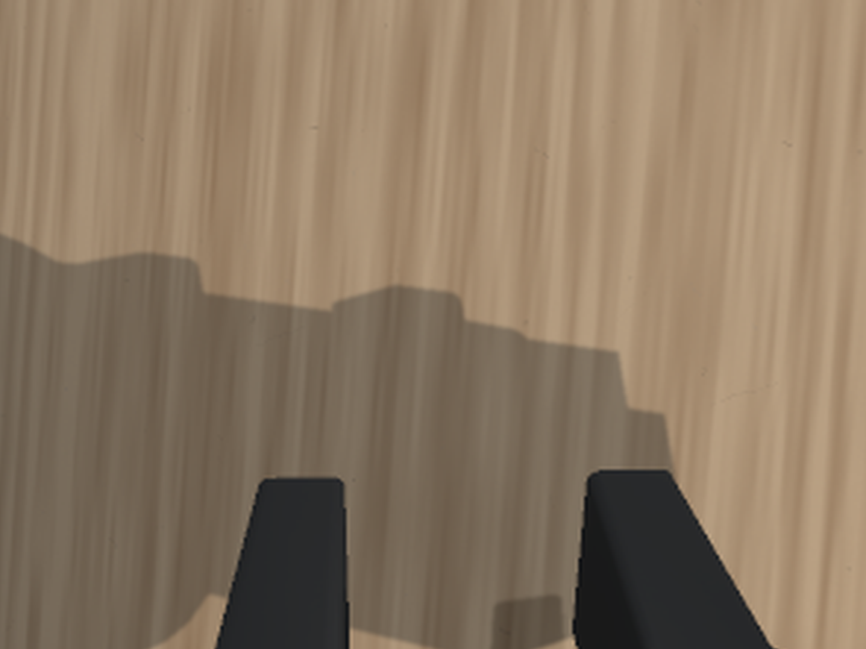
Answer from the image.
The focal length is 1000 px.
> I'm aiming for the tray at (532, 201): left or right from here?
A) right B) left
A
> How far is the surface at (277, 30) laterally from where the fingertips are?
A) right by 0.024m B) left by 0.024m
B
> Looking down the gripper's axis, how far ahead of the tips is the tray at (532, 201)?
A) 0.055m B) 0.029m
A
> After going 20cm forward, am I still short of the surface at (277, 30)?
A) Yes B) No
B
